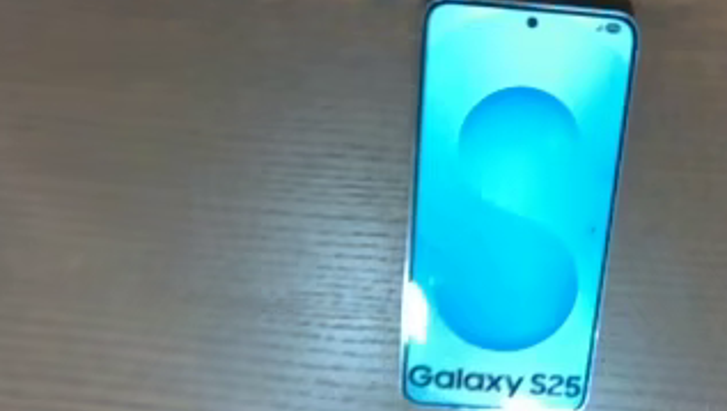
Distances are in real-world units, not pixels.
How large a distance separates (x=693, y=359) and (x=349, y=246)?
0.137 metres

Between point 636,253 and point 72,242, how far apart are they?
0.200 meters

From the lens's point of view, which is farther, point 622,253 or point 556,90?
point 622,253

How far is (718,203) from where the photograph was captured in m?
0.249

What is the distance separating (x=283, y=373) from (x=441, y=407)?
0.061 m

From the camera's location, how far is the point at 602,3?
236 millimetres

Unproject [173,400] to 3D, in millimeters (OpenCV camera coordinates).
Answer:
(-70, 74, 294)

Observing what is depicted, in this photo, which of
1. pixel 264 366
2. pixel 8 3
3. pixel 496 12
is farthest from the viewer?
pixel 264 366

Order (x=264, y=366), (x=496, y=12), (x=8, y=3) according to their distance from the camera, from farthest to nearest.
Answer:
(x=264, y=366)
(x=8, y=3)
(x=496, y=12)

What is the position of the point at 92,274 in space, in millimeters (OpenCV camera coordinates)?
(-94, 25, 282)

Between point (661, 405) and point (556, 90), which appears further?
point (661, 405)

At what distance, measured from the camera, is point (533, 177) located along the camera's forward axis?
0.802 feet

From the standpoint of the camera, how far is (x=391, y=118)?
0.254 m

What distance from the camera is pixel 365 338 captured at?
27.8cm

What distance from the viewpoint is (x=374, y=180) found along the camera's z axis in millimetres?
261

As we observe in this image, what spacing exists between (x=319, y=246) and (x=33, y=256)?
100mm

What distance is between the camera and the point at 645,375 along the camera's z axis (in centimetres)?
27.1

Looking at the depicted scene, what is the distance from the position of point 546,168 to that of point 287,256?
0.317 ft

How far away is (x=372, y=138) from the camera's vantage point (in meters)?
0.257

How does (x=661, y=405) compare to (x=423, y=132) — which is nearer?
(x=423, y=132)

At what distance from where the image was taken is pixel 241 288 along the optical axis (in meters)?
0.278

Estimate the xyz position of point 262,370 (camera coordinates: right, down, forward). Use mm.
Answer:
(-36, 62, 286)
